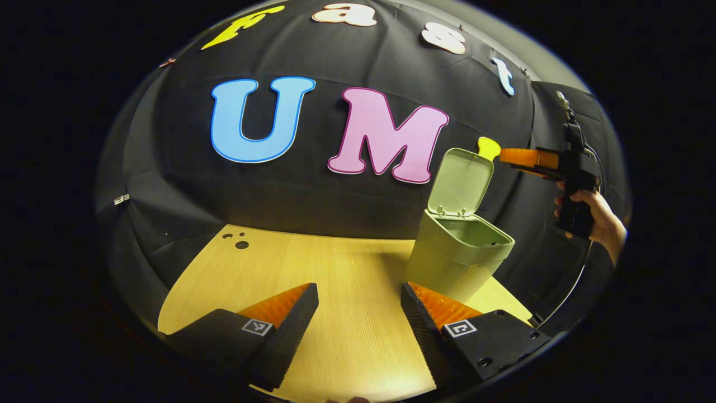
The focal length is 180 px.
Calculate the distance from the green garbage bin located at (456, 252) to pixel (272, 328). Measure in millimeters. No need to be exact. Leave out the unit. 328
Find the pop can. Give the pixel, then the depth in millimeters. Not in this picture
